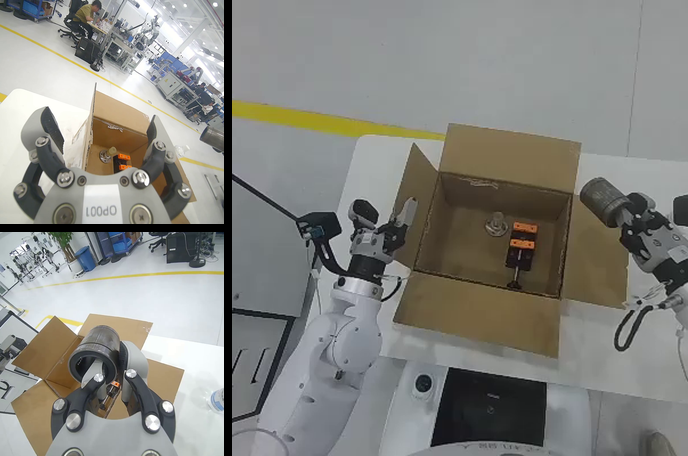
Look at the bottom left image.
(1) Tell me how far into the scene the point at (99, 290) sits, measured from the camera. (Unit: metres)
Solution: 2.291m
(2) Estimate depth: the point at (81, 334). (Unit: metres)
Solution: 0.464m
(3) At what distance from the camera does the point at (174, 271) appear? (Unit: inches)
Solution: 72.0in
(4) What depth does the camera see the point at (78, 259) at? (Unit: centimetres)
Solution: 292.0cm
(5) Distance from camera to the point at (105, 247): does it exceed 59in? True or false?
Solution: true
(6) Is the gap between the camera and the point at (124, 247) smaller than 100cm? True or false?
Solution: false
